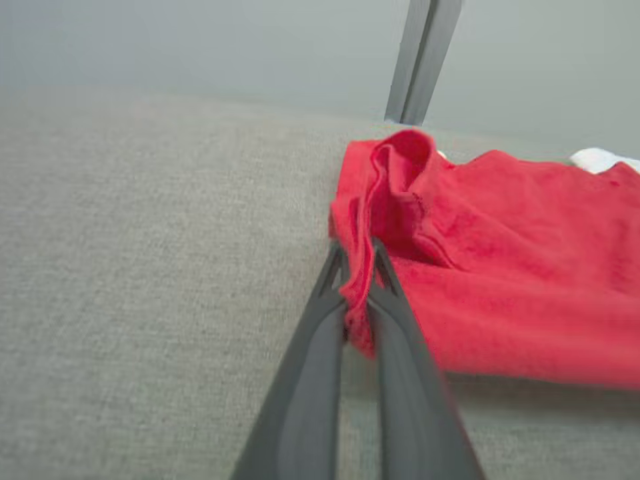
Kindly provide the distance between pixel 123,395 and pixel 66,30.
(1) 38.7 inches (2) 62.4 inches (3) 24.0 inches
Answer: (3) 24.0 inches
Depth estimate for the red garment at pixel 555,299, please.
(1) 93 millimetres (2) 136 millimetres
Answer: (2) 136 millimetres
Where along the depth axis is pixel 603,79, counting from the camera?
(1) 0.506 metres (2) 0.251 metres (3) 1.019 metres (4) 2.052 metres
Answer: (1) 0.506 metres
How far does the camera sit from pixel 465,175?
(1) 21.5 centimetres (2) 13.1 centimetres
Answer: (1) 21.5 centimetres
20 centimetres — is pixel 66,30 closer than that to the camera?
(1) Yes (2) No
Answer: (2) No
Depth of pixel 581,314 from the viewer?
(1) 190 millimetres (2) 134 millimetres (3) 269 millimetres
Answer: (2) 134 millimetres
